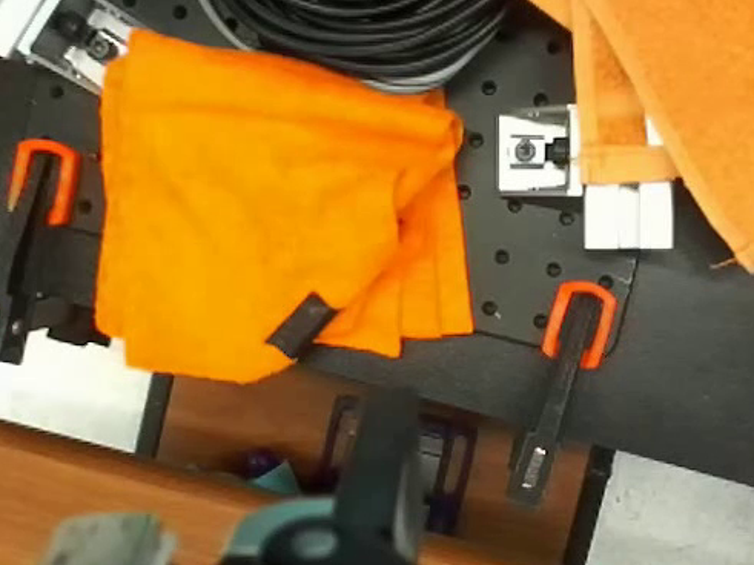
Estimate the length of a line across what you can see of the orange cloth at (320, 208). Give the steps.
Physical span ≈ 16.5 cm
Endpoints: (107, 203), (460, 212)
Span in pixels = sqrt((460 - 107)^2 + (212 - 203)^2) = 353 px
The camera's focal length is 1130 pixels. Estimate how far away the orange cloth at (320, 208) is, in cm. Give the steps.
Distance from the camera = focal length * physical span / span in pixels = 1130 * 16.5 / 353 = 52.8 cm
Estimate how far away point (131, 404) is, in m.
1.38
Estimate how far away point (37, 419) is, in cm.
139.3
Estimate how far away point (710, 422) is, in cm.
54.7
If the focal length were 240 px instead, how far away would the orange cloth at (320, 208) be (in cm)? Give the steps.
Distance from the camera = focal length * physical span / span in pixels = 240 * 16.5 / 353 = 11.2 cm
